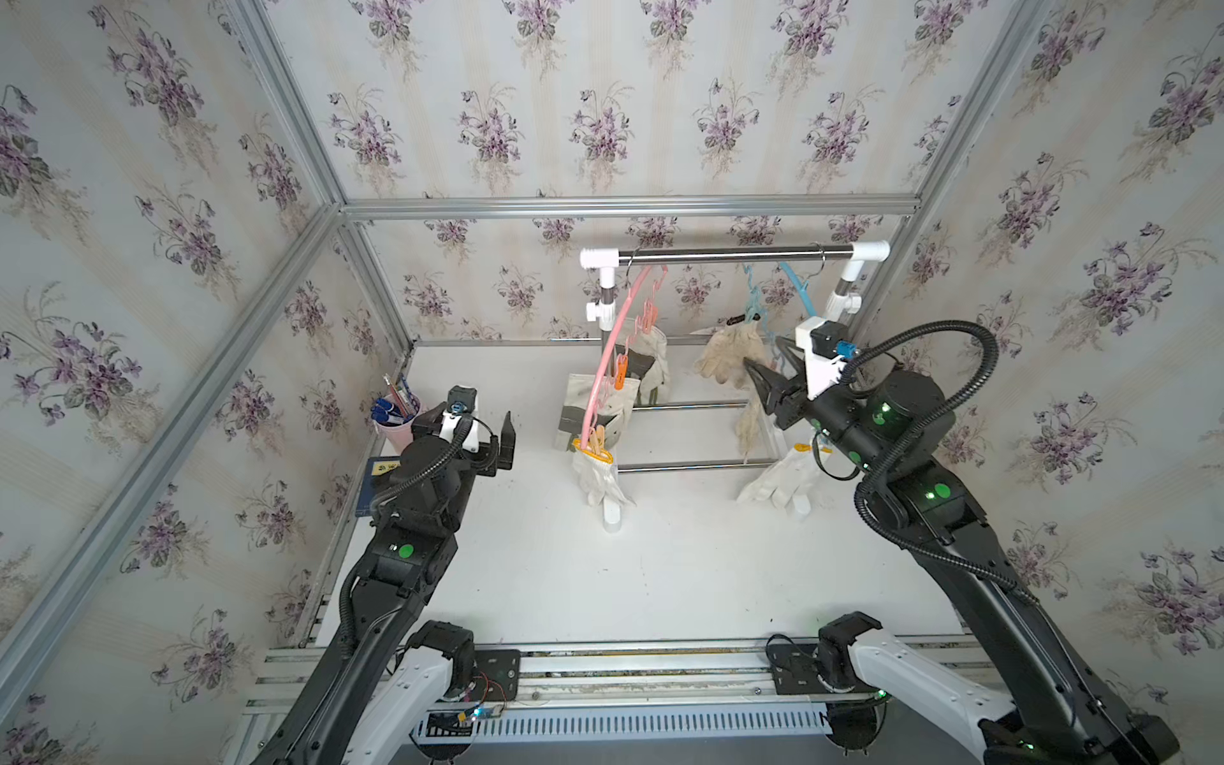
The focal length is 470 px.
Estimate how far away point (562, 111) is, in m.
0.862
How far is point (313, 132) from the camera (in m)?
0.846
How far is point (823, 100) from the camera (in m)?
0.850
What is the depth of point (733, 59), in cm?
81.0
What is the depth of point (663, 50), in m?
0.795
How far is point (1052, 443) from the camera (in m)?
0.726
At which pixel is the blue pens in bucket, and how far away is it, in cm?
(400, 406), 98.3 cm
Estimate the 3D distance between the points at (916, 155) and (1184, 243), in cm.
46.1
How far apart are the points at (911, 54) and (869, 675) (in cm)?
98.4
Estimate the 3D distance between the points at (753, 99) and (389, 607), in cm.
96.8
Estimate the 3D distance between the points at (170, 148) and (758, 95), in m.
0.906
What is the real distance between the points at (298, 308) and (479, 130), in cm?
47.4
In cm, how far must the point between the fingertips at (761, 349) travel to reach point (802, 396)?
10.8
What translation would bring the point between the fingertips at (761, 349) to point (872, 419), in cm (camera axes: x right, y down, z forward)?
6.8, 8.4, -14.9
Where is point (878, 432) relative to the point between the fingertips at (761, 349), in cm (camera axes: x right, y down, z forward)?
7.4, 9.8, -14.9
